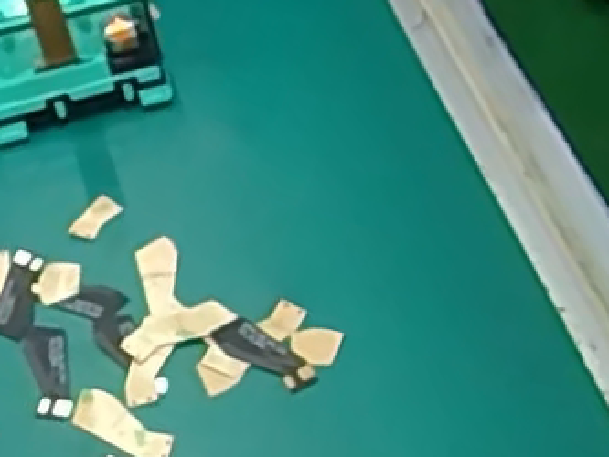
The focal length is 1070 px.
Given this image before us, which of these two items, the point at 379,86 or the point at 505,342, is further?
the point at 379,86

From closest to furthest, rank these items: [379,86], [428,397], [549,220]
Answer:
[428,397], [549,220], [379,86]

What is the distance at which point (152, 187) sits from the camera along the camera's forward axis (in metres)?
0.404

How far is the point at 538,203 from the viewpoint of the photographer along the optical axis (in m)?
0.392

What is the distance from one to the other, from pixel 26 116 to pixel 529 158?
19.4 centimetres

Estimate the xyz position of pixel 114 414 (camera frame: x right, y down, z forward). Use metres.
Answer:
(-0.061, 0.059, 0.342)

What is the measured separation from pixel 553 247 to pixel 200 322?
0.417ft

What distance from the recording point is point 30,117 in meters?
0.419

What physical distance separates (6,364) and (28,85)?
115 millimetres

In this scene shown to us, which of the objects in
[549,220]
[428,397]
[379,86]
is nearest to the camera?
[428,397]

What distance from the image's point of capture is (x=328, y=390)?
346 mm

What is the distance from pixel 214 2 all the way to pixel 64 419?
210mm

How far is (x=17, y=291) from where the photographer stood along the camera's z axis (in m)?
0.375

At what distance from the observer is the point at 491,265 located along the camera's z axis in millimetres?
375

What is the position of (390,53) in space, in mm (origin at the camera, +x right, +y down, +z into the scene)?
(36, -73, 448)

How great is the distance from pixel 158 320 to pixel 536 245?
13.5 centimetres

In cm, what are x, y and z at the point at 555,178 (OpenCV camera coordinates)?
(9.4, -1.9, 40.2)

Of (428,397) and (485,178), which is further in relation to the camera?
(485,178)

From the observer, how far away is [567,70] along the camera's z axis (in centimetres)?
45.2

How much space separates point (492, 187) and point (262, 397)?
0.398 feet

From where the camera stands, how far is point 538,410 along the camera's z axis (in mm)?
340

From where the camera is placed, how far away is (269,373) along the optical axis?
1.142 ft

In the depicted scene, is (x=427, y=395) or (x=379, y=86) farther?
(x=379, y=86)
